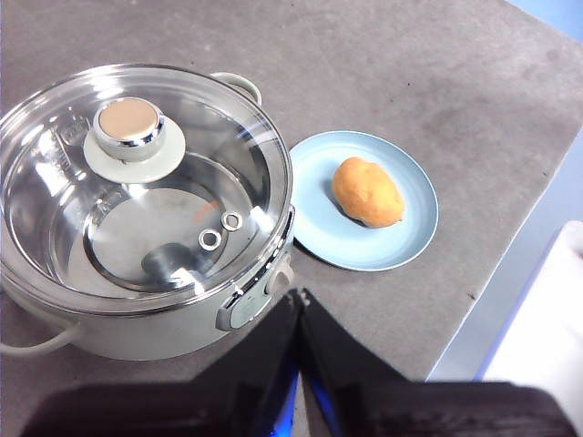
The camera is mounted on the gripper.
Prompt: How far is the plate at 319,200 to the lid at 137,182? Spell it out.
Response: two hundred fifty-one millimetres

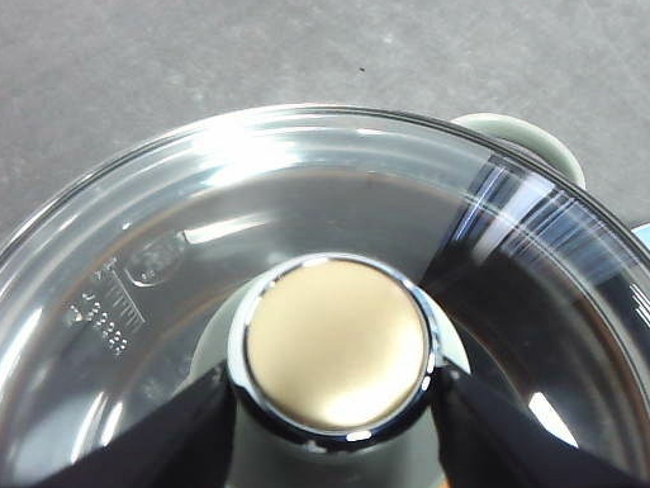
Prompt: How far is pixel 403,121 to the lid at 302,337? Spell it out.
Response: one hundred thirty-nine millimetres

